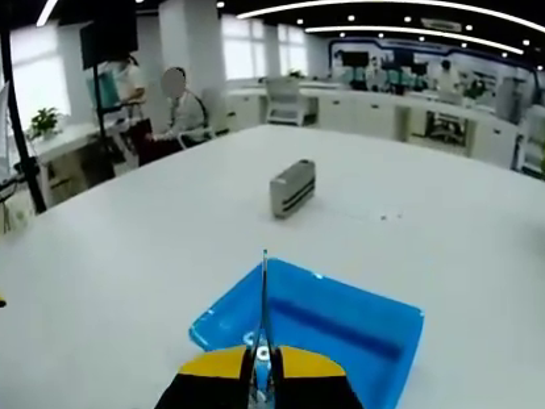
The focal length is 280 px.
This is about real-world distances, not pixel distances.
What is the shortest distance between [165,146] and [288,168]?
1953 millimetres

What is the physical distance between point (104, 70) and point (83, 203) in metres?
1.477

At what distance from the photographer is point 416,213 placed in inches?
18.09

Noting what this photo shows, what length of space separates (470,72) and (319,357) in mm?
6002

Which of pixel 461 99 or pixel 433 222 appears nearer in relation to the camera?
pixel 433 222

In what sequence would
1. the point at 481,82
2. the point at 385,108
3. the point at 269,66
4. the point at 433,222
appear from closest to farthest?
the point at 433,222, the point at 385,108, the point at 481,82, the point at 269,66

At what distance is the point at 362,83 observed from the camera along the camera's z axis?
497.9cm

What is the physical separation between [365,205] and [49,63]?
4638 millimetres

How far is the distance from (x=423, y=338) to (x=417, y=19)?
6.278 metres

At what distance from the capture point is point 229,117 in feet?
11.656

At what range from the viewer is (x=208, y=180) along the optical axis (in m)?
0.634

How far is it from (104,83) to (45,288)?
164.1cm

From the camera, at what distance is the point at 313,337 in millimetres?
250

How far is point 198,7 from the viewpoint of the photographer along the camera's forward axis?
333.3cm

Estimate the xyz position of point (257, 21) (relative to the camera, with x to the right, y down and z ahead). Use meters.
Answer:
(-0.289, -4.060, 5.204)

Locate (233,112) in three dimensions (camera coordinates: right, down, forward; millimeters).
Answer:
(-498, -1206, 3476)

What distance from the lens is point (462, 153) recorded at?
345.9cm

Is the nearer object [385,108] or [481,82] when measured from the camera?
[385,108]

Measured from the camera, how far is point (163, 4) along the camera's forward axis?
3.235 m

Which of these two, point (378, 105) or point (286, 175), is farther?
point (378, 105)

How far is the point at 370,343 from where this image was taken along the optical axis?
234mm

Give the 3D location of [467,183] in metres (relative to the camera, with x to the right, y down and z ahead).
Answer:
(0.493, -0.057, 0.576)

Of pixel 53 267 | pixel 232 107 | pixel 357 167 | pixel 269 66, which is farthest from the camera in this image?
pixel 269 66
